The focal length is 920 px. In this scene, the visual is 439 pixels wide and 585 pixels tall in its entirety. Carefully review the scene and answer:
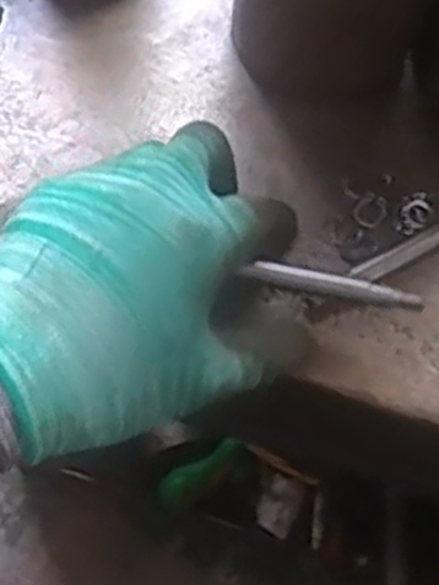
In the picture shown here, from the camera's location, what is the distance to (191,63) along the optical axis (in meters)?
0.46

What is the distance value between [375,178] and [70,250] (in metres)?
0.17

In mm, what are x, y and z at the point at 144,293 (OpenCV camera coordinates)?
(-27, 0, 333)

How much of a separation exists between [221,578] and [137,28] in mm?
488

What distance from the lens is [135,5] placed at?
470 millimetres

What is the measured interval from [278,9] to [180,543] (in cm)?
49.2

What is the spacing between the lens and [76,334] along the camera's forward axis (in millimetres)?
328

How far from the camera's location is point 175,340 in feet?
1.10

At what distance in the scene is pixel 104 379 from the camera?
1.074ft

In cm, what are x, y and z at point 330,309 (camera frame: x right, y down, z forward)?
(4.9, 0.7, 41.3)

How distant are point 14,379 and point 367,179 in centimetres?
20.1

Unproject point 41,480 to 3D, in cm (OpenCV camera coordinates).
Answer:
(-15.5, 16.3, 80.0)

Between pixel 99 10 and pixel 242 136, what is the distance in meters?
0.10

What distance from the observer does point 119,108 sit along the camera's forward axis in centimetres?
44.5

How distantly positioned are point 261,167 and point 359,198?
0.157ft

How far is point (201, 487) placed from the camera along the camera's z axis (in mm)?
753

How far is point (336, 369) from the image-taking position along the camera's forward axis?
401 millimetres

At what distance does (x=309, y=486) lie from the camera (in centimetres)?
79.0
